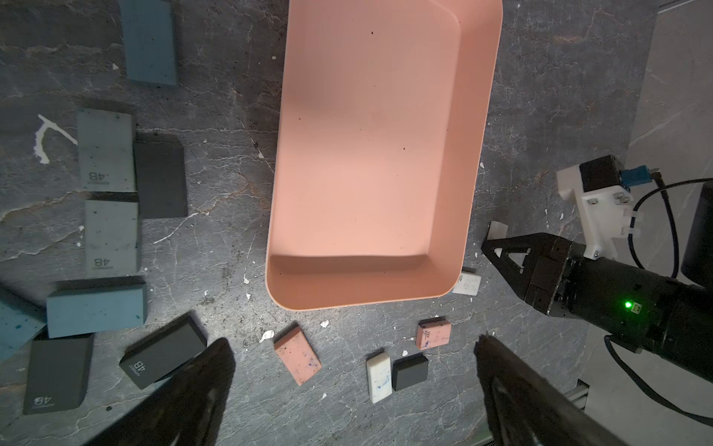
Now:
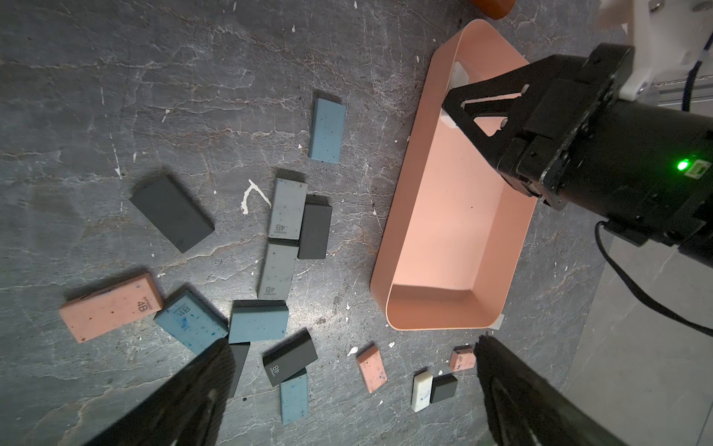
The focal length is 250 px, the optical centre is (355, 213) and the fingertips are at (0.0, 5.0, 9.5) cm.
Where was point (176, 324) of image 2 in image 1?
out of view
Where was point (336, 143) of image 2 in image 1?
[165, 56]
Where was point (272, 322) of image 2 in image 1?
[117, 305]
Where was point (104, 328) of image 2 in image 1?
out of view
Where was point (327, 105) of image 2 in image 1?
[137, 2]
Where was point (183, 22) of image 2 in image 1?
out of view
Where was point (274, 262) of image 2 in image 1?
[99, 224]
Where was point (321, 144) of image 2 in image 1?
[138, 57]
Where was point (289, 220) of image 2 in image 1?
[110, 166]
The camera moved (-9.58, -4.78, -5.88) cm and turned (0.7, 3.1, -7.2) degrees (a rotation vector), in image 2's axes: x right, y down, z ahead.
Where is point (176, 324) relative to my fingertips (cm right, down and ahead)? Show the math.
Same point in image 1: out of view, so can't triangulate
Depth ~ 17.5 cm
Right of the camera ~ -12.5 cm
Down from the camera ~ 7.3 cm
From the fingertips = (right, down, depth) - fingertips = (-12.5, 7.3, 17.5) - (0.0, 5.0, 9.5) = (-12.5, 2.3, 8.0) cm
Would the fingertips close on that exact spot? no
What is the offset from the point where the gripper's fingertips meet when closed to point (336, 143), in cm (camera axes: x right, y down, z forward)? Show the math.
Same point in image 1: (165, 56)
Lens distortion: small
Without the rotation = (165, 56) rotated by (-0.7, -3.1, 7.2) degrees = (167, 30)
Disparity in x = 167 - 336 = -169 px
Pixels from centre = 167 - 355 = -188 px
Depth = (focal length * move right - pixels from centre * move ahead) / disparity = (250 * (-9.58) - (-188) * (-5.88)) / (-169) = (-2395 - 1105.44) / (-169) = -3500.44 / (-169) = 20.7 cm
Right of the camera ~ -1.6 cm
Down from the camera ~ -5.4 cm
From the fingertips = (right, down, depth) - fingertips = (-1.6, -5.4, 20.7) - (0.0, 5.0, 9.5) = (-1.6, -10.4, 11.2) cm
Would the fingertips close on that exact spot? no
